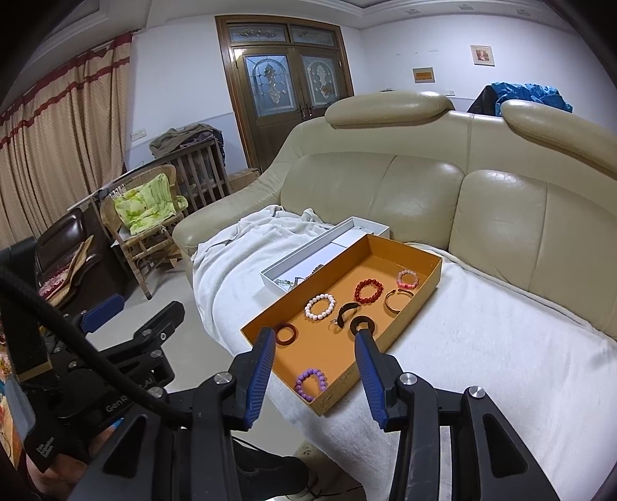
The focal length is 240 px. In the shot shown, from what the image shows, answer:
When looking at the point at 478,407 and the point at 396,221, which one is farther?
the point at 396,221

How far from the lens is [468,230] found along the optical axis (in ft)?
1.616

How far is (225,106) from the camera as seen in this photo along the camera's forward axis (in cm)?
221.3

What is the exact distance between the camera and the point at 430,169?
0.588 meters

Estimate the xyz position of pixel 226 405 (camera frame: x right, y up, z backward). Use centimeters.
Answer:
(-2.8, -4.4, -6.5)

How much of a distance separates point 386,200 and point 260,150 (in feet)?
8.917

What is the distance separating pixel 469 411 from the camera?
5.6cm

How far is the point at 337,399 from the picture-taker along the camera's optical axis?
319mm

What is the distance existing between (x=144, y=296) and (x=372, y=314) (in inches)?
64.92

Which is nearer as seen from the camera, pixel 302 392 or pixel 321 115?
pixel 302 392

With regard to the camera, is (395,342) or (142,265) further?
(142,265)

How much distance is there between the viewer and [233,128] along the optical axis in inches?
94.99

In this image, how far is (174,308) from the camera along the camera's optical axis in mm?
159

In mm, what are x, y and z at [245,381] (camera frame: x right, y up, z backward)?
(-24, -39, -76)

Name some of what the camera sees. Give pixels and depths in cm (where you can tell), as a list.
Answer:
- orange tray (424,293): 40.2 cm
- gold bangle (398,301)
- white box (309,256): 63.7 cm
- dark red ring (286,333)

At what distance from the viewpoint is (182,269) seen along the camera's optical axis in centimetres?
161.9

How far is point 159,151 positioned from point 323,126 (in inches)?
65.69

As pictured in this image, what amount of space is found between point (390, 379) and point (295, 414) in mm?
343
